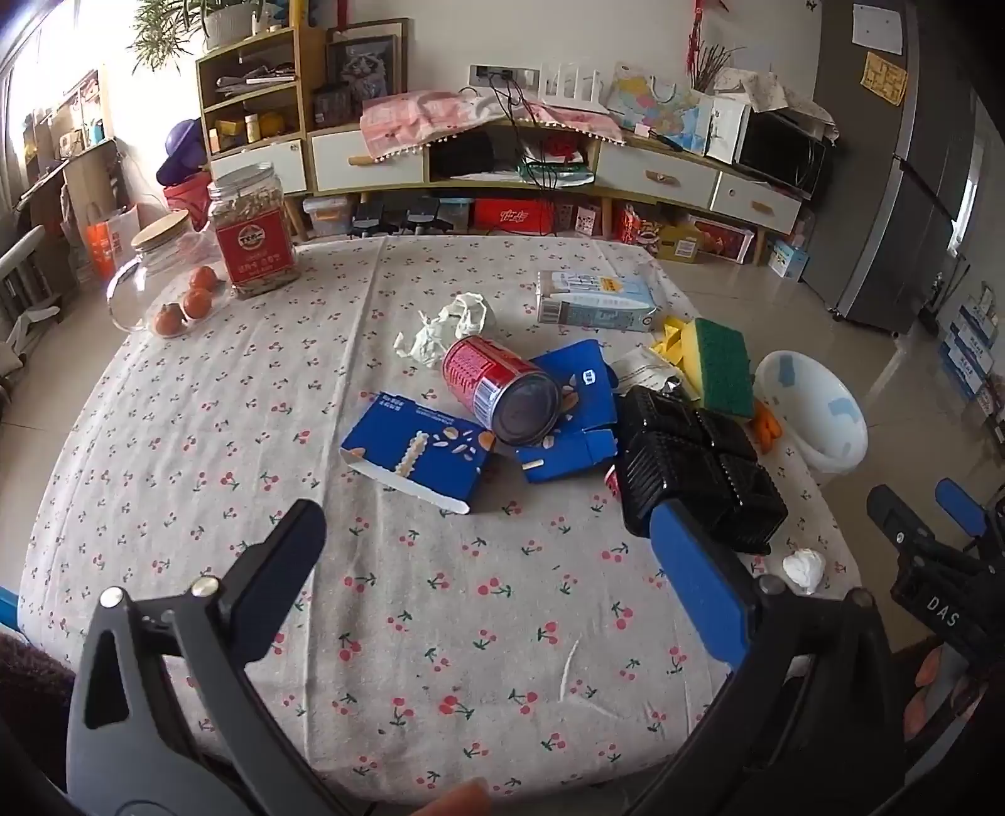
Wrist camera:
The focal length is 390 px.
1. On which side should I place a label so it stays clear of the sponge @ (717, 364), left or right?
Left.
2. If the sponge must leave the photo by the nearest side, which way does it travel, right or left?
Right.
